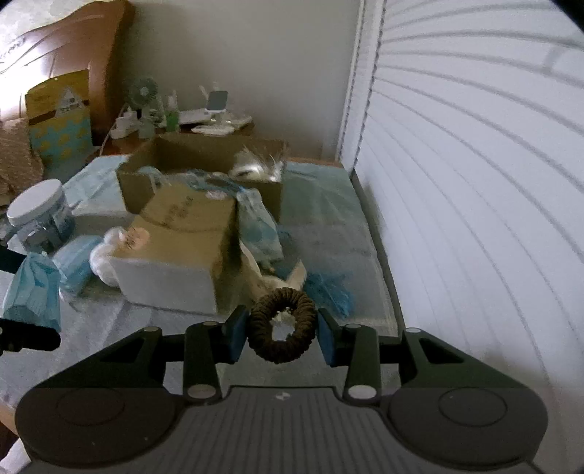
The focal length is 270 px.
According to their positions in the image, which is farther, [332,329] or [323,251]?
[323,251]

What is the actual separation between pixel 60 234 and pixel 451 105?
47.6 cm

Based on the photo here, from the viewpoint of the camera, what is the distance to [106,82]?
67.8cm

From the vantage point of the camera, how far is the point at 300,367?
201 mm

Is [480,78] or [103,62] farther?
[103,62]

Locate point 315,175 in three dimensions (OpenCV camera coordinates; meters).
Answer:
(0.059, -0.129, 0.462)

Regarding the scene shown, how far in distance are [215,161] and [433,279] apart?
365mm

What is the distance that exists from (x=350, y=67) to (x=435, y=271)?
0.898 metres

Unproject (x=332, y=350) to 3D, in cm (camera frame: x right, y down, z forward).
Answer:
(1.8, 3.6, 9.2)

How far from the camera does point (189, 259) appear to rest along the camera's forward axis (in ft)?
0.665

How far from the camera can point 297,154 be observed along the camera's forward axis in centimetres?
105.9

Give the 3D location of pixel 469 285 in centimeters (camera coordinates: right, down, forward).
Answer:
(13.2, 2.6, 15.7)

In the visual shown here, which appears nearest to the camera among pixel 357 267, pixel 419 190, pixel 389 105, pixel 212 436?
pixel 212 436

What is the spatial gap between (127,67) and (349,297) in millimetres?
1188

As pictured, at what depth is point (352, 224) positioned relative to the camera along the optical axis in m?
0.350

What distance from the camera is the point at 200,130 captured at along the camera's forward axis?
0.761 m

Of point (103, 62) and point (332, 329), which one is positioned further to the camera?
point (103, 62)

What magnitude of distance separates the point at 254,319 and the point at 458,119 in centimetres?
22.0

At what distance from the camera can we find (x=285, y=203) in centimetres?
37.8

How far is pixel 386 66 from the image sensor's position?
1.126 ft

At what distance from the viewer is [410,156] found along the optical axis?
0.902 ft

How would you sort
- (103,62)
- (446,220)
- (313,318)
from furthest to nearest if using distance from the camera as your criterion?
1. (103,62)
2. (446,220)
3. (313,318)

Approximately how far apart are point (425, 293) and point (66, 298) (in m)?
0.358
